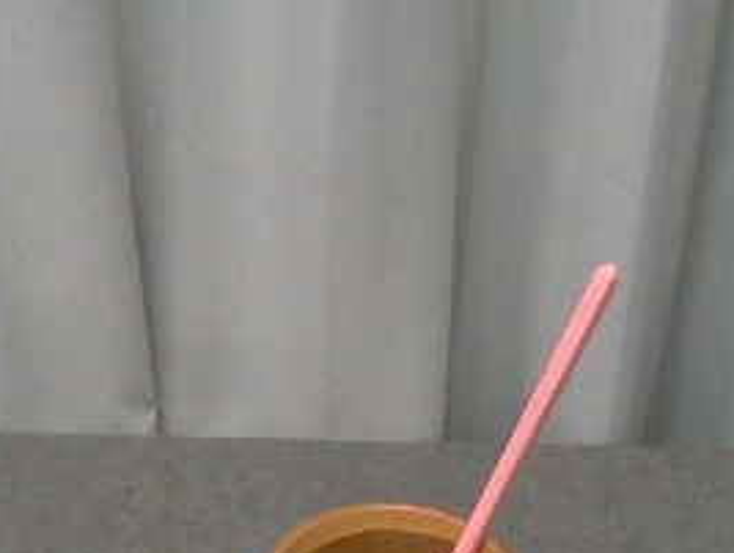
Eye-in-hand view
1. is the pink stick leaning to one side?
Yes, it leans to the right.
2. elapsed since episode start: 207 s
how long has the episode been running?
It's been running for 207 s.
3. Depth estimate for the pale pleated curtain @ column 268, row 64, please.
22.1 inches
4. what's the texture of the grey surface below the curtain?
fine dark speckles
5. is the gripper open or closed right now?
Can't tell, no gripper fingers are visible in this photo.
